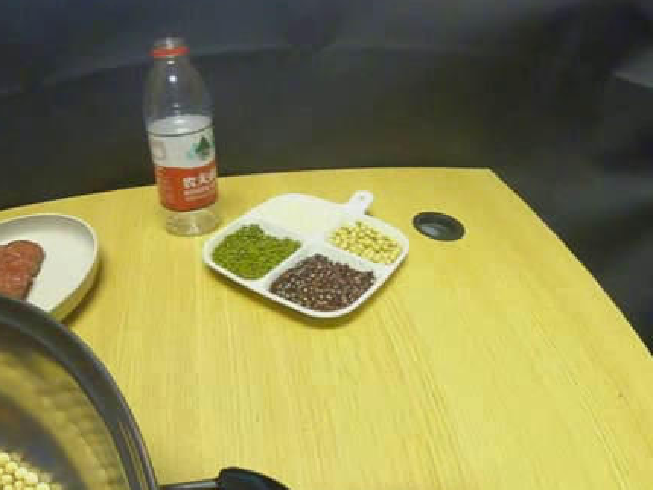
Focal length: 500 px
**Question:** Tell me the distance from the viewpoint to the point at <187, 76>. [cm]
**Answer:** The point at <187, 76> is at a depth of 40.6 cm.

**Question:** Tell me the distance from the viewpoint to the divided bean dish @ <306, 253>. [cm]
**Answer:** The divided bean dish @ <306, 253> is at a depth of 44.0 cm.

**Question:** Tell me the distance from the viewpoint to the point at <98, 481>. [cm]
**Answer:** The point at <98, 481> is at a depth of 13.9 cm.

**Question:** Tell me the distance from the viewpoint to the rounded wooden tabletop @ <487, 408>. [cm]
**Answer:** The rounded wooden tabletop @ <487, 408> is at a depth of 31.7 cm.

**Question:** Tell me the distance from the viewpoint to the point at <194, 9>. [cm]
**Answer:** The point at <194, 9> is at a depth of 47.1 cm.

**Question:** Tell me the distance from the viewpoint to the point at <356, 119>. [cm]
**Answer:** The point at <356, 119> is at a depth of 59.0 cm.

